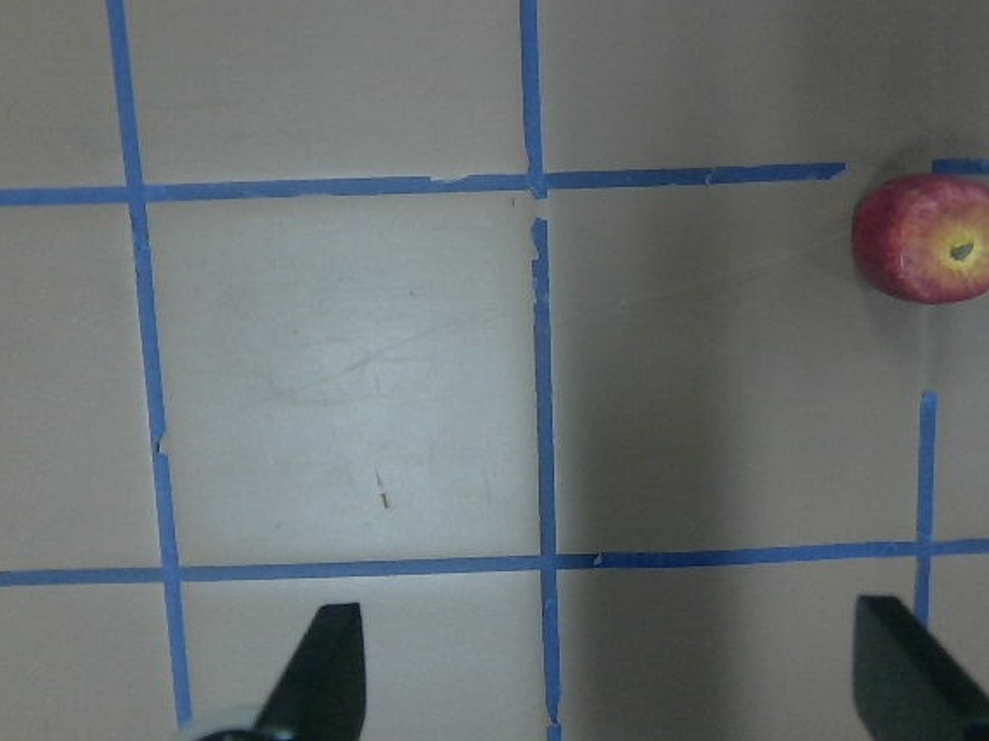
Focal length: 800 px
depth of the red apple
0.425 m
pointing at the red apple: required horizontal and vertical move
0.192 m right and 0.077 m up
